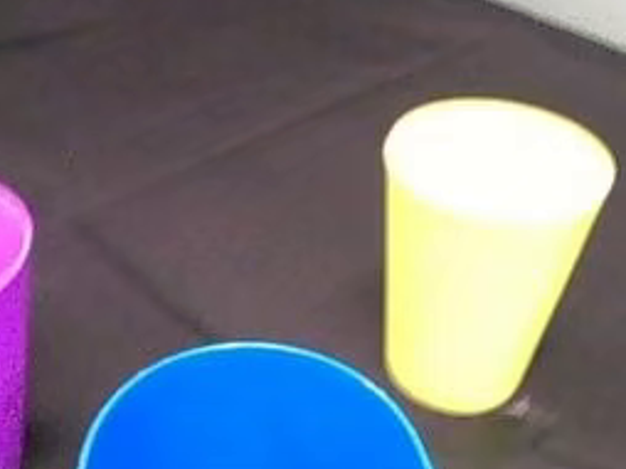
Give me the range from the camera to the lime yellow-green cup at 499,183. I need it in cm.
About 27.1 centimeters.

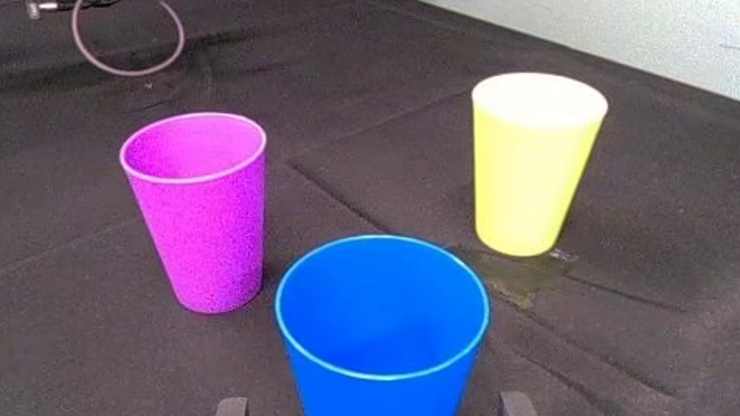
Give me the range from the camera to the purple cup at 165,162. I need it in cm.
About 29.3 centimeters.

